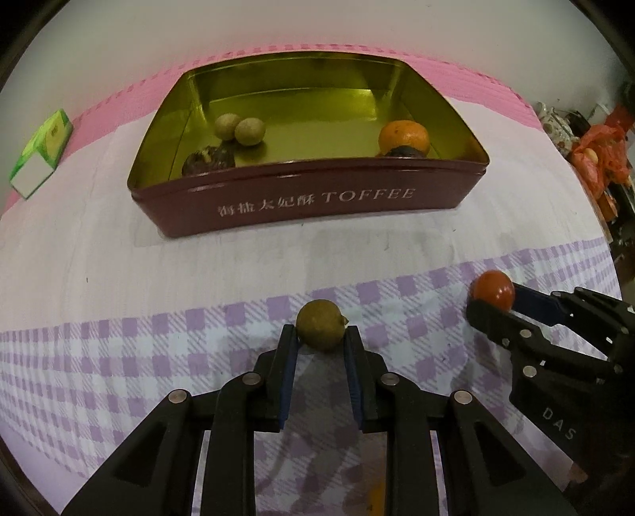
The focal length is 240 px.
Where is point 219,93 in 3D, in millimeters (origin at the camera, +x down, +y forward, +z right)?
(-188, 196, -103)

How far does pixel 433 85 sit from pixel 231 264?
1.214 feet

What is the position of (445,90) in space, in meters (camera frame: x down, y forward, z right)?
(-0.268, 0.252, 0.193)

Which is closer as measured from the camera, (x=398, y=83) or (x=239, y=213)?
(x=239, y=213)

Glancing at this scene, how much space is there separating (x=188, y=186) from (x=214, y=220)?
1.28 inches

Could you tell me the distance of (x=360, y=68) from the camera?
192 mm

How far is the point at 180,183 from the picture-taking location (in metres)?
0.104

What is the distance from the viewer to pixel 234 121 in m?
0.162

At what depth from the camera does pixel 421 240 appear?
0.155m

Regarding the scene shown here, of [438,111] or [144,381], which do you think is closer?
[144,381]

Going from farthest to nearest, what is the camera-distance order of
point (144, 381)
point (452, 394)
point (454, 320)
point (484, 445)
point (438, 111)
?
point (438, 111)
point (454, 320)
point (144, 381)
point (452, 394)
point (484, 445)

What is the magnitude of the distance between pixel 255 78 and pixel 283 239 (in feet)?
0.626

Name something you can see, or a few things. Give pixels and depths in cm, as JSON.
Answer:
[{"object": "small brown-green round fruit", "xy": [320, 324], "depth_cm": 11.1}, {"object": "dark wrinkled fruit", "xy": [208, 158], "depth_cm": 13.9}, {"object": "maroon TOFFEE tin", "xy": [310, 198], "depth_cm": 13.5}]

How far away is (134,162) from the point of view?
0.349 ft

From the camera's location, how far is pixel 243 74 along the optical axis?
182 mm

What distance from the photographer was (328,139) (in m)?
0.185

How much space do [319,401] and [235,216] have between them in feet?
0.377

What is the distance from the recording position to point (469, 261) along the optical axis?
0.151 m
